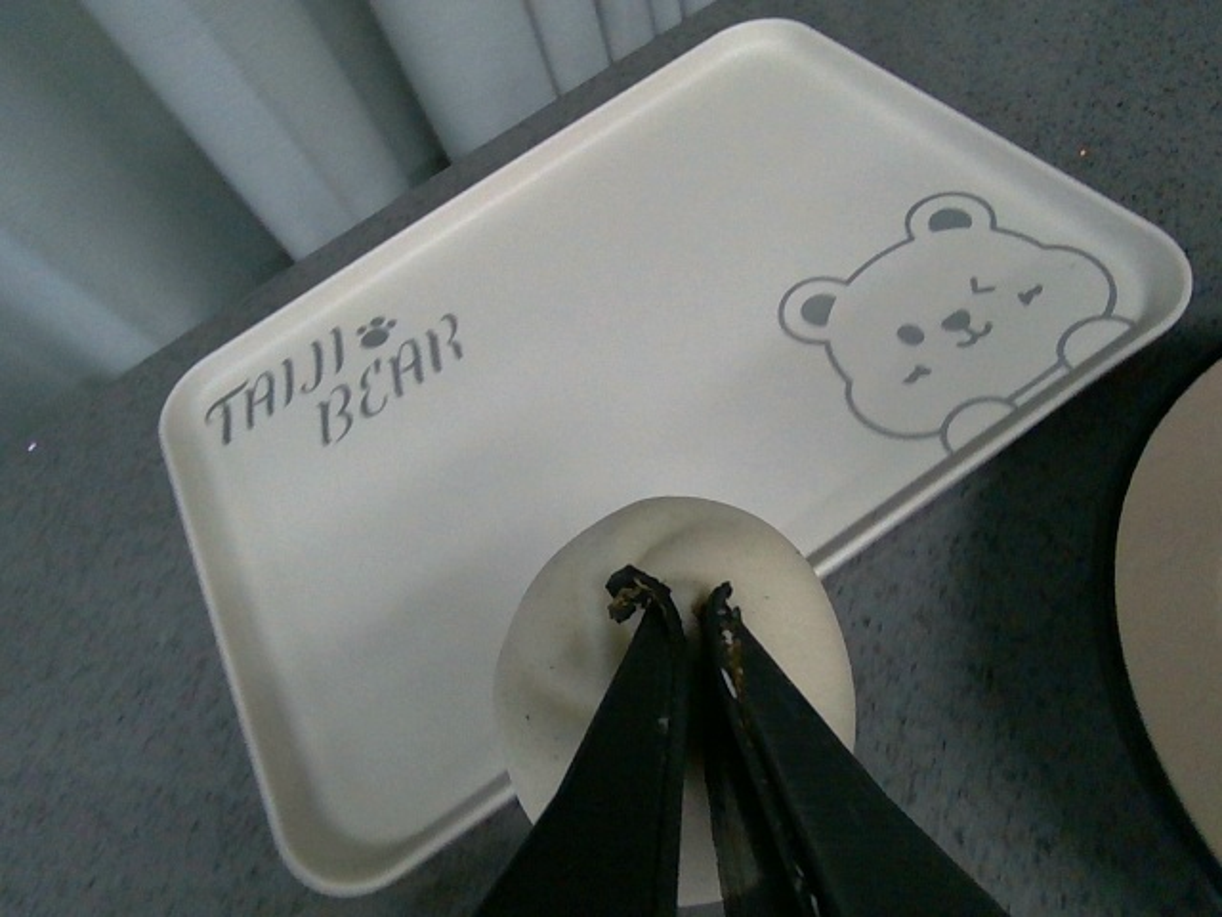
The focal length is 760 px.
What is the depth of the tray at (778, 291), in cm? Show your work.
Actual size ≈ 37.7 cm
Edge pixels: (227, 671), (985, 131)
Size in pixels = √((985 - 227)² + (671 - 131)²) = 931 px
Distance from the camera = focal length × actual size / size in pixels = 760 × 37.7 / 931 = 30.8 cm
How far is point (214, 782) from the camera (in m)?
0.270
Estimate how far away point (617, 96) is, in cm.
40.0
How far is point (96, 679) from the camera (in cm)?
30.7
